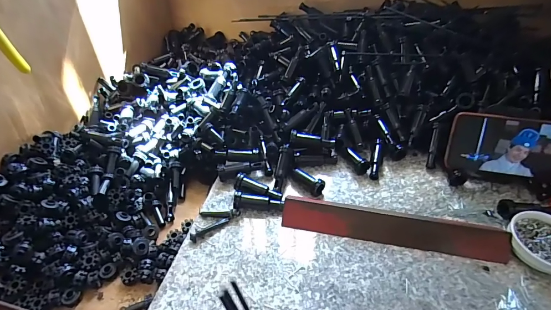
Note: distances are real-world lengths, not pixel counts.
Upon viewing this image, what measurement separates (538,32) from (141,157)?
694mm

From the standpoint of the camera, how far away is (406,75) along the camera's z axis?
511 millimetres

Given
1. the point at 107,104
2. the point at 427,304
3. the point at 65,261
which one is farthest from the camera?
the point at 107,104

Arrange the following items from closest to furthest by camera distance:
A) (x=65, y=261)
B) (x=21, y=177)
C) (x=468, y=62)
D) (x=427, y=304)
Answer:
1. (x=427, y=304)
2. (x=65, y=261)
3. (x=21, y=177)
4. (x=468, y=62)

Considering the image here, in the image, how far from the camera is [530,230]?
377 mm

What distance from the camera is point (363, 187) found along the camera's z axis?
447mm

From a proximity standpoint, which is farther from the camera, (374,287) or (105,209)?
(105,209)

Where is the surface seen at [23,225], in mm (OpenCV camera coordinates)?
(-295, 83, 370)

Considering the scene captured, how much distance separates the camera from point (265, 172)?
0.46 m

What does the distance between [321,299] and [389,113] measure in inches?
12.01

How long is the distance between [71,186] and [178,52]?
0.39 metres

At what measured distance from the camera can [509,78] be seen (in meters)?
0.47

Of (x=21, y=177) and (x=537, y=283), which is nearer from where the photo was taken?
(x=537, y=283)

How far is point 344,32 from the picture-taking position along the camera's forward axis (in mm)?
598

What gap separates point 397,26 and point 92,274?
575 millimetres

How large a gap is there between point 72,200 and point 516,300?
20.36 inches

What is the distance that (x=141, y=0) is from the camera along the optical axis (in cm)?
63.0

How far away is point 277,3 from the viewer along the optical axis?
66.5 cm

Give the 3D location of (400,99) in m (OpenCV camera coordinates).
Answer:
(0.199, -0.088, 0.502)

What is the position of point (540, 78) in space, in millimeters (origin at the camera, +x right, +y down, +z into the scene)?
(404, -116, 481)

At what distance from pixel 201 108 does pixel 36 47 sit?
0.754ft

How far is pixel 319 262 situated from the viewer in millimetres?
364

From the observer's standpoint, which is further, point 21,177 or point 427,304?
point 21,177
